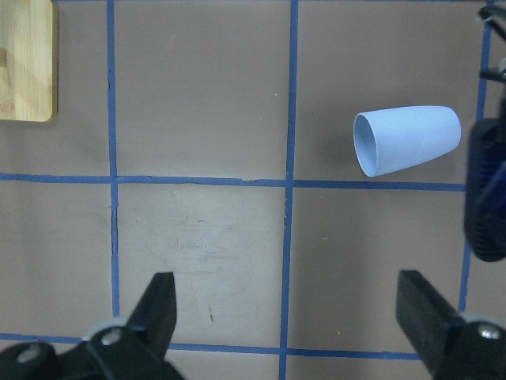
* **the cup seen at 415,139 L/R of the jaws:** Right
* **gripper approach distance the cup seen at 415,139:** 27.3 centimetres
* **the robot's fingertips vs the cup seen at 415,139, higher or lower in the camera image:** Lower
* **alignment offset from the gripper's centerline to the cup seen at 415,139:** Right: 15.8 centimetres, then up: 3.9 centimetres
